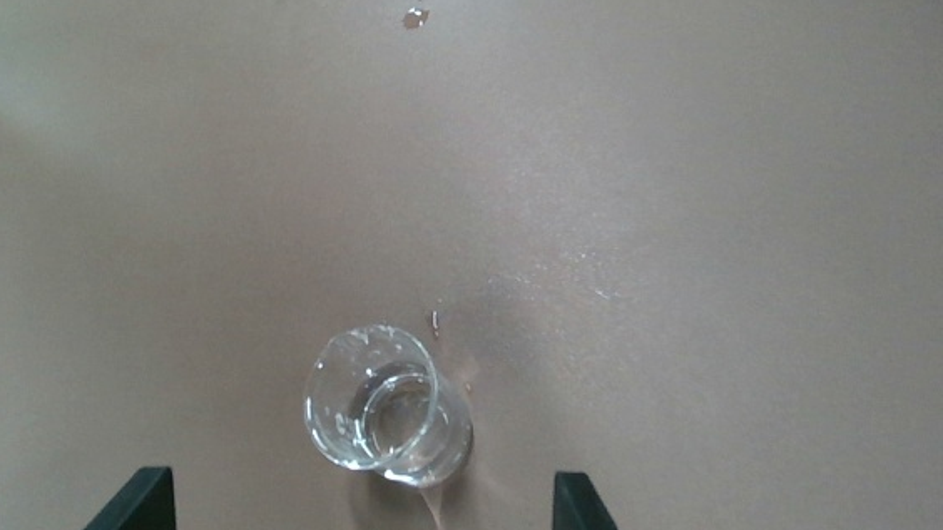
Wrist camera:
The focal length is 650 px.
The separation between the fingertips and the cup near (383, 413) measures 109 mm.
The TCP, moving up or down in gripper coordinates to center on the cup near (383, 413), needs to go 21 mm down.
